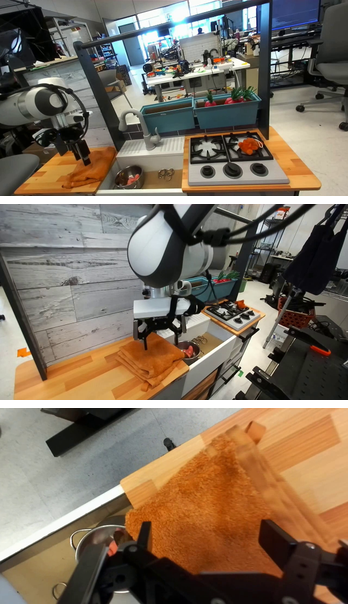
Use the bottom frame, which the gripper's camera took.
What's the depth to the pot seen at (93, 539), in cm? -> 31.1 cm
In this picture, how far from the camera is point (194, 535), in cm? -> 21.4 cm
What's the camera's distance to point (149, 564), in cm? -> 9.2 cm
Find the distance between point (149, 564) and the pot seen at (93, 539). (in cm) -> 24.8 cm
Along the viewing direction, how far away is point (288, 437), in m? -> 0.203 m
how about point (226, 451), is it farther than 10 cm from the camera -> Yes
